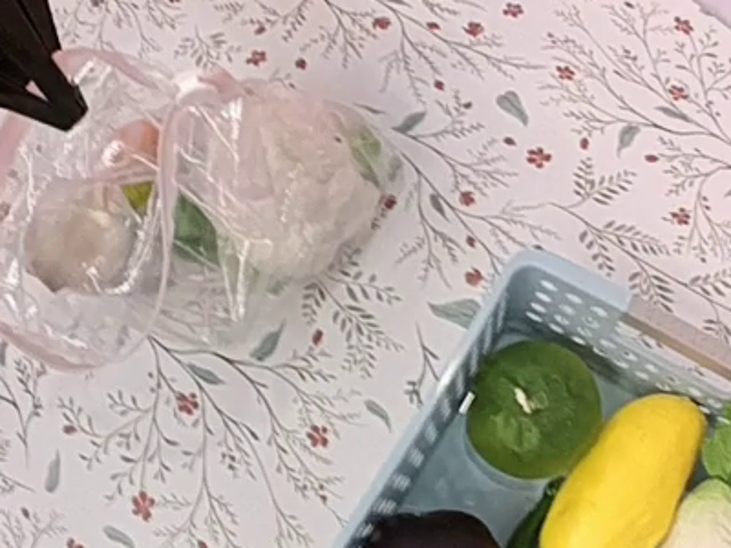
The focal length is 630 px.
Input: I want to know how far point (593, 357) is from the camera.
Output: 14 in
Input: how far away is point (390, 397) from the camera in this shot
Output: 15 in
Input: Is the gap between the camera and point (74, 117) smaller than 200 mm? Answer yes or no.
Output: no
